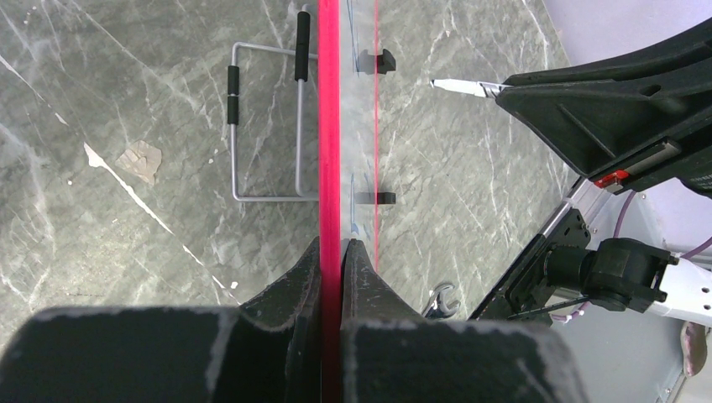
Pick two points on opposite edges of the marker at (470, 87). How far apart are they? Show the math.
Physical size ≈ 4.8 cm
Edges: (430, 82), (499, 91)
Size in the image = √((499 − 430)² + (91 − 82)²) = 70 px
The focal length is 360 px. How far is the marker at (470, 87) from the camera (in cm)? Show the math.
Distance = focal length × physical size ÷ size in the image = 360 × 4.8 ÷ 70 = 24.7 cm
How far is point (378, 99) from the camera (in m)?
0.42
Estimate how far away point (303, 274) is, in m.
0.10
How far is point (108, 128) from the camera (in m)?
0.30
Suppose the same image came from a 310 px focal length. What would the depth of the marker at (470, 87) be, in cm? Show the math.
Distance = focal length × physical size ÷ size in the image = 310 × 4.8 ÷ 70 = 21.3 cm
